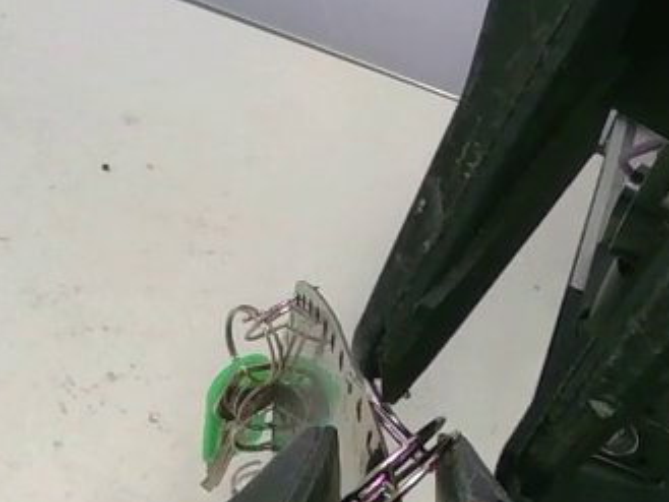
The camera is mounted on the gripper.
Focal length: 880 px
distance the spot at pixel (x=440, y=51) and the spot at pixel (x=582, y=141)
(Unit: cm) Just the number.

66.3

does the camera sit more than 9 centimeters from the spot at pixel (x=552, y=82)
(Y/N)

Y.

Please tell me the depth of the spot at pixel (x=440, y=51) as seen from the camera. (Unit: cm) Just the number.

78.7

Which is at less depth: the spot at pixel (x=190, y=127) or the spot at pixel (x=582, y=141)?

spot at pixel (x=582, y=141)

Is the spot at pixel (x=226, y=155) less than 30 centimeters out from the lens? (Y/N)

N.

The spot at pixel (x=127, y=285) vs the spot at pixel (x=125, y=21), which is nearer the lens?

spot at pixel (x=127, y=285)

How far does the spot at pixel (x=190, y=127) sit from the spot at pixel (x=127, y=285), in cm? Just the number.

16.6

